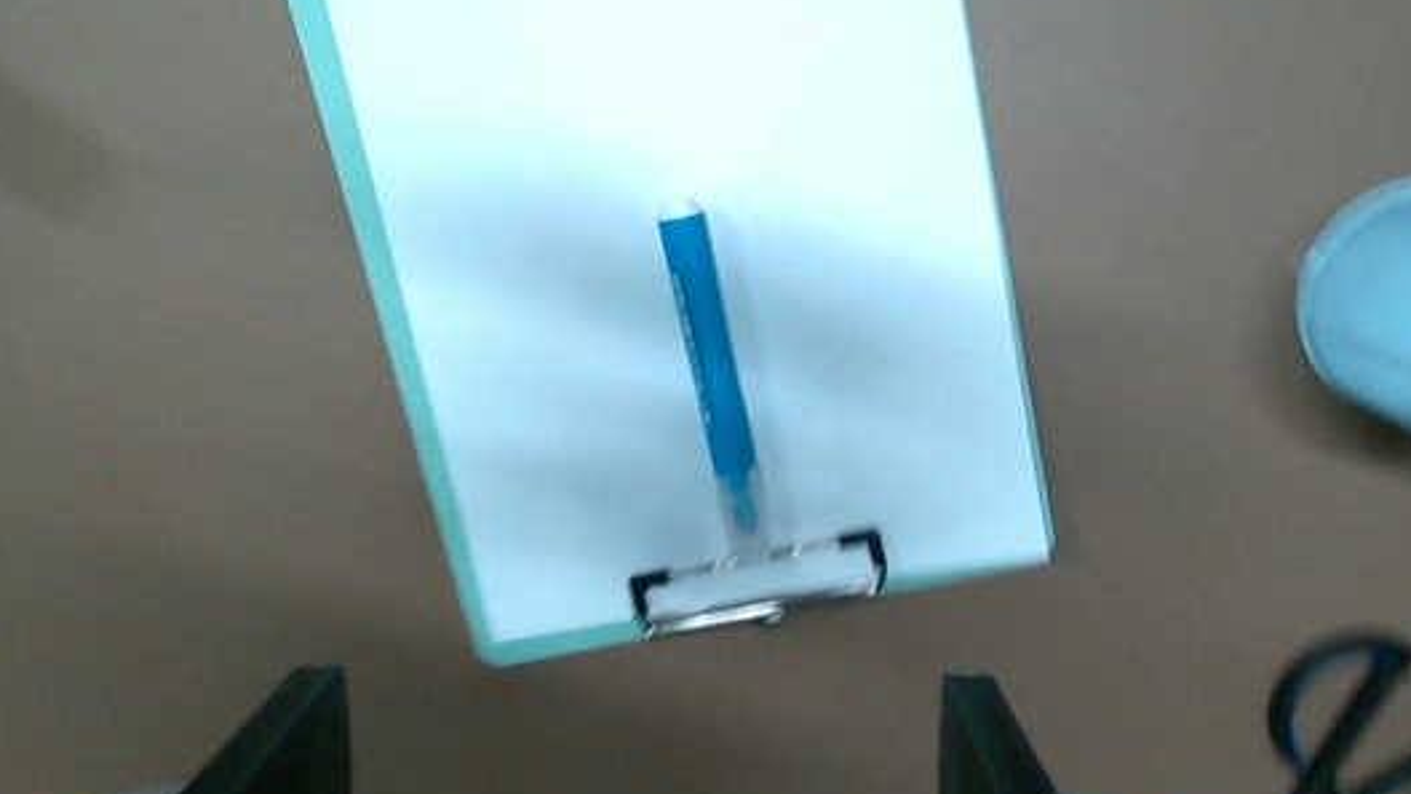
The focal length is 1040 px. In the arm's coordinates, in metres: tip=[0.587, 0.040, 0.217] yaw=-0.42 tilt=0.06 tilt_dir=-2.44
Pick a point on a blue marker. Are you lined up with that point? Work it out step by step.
Blue marker: pixel (682, 225)
Where the gripper would land: (701, 396)
Error right in the image ≈ -0.006 m
Error up in the image ≈ 0.060 m
Image right, in the arm's axes = (cos(yaw), sin(yaw)) = (cos(-0.42), sin(-0.42)) = (0.913, -0.408)
Image up, in the arm's axes = (-sin(yaw), cos(yaw)) = (0.408, 0.913)
Move = error right · image right + error up · image up = -0.006 · (0.913, -0.408) + 0.060 · (0.408, 0.913) = (0.019, 0.057) m
New position = tip + move = (0.587, 0.040) + (0.019, 0.057) = (0.606, 0.097) m
Distance to move = √(0.019² + 0.057²) = 0.060 m
Lined up (within 0.02 m)? 0.060 ≥ 0.02, so no
